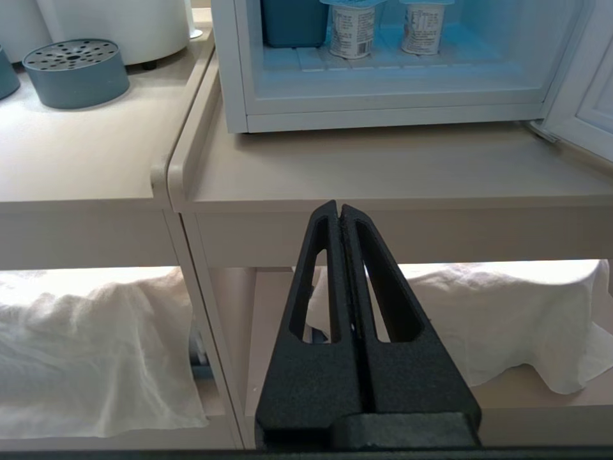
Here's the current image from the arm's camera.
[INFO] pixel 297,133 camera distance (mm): 490
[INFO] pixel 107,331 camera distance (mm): 697
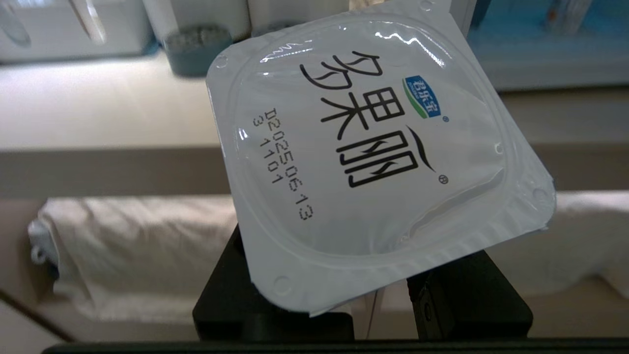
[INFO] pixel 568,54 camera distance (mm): 462
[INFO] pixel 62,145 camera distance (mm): 422
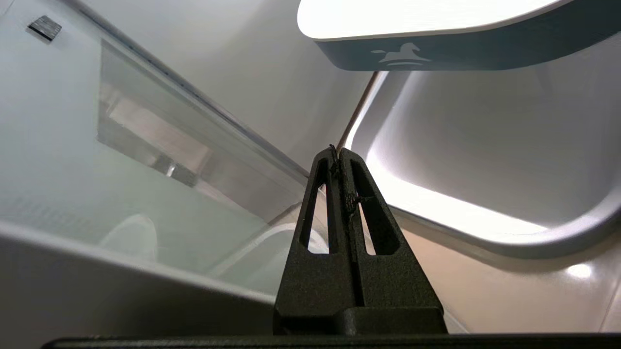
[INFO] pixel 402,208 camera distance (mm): 451
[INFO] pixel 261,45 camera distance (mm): 470
